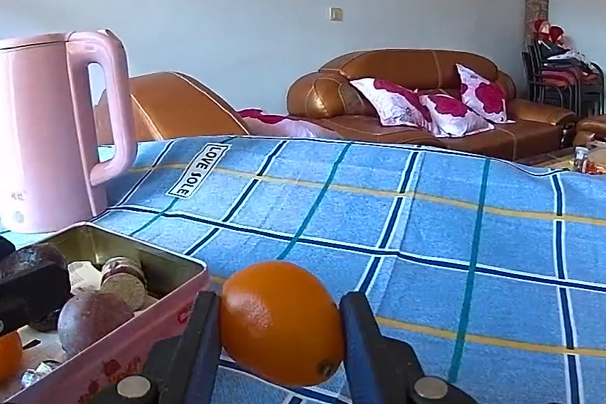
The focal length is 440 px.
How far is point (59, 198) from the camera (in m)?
0.438
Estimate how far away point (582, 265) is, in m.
0.297
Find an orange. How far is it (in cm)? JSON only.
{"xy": [280, 331], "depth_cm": 10.7}
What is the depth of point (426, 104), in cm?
247.8
